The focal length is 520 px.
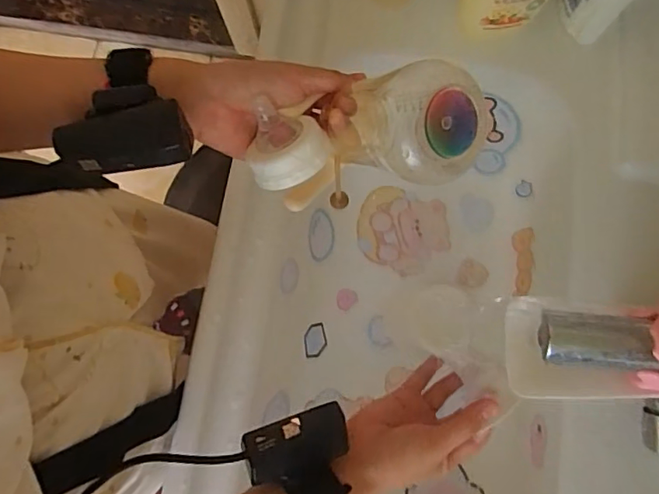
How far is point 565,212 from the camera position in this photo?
1.943ft

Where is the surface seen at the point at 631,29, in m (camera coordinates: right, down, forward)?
(0.320, -0.229, 0.510)

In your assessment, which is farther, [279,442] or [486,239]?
[486,239]

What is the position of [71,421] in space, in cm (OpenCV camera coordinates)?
(-15.8, 10.5, 34.8)

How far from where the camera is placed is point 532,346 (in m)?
0.33

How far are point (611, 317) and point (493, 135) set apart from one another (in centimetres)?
35.3

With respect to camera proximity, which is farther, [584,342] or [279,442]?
[279,442]

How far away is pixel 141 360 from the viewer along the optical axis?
41.1 cm

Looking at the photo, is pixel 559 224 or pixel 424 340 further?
pixel 559 224

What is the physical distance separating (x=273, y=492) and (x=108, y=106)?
27.9cm

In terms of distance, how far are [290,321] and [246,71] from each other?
0.29m

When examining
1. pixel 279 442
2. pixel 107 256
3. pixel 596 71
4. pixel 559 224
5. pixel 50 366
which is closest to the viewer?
pixel 50 366

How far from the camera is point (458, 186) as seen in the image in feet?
2.08

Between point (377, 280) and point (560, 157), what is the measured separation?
0.852 ft

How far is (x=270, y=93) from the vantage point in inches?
13.42

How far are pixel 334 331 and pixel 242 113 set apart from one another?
0.33 m

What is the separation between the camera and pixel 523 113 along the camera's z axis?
57.9 cm

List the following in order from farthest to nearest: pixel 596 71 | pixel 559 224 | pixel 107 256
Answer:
pixel 559 224 > pixel 596 71 > pixel 107 256

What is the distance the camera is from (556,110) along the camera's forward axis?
22.26 inches

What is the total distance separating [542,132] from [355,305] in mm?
298

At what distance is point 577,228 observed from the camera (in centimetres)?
58.7

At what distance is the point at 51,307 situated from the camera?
0.35m

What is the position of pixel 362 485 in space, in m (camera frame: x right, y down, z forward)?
(0.026, 0.170, 0.400)
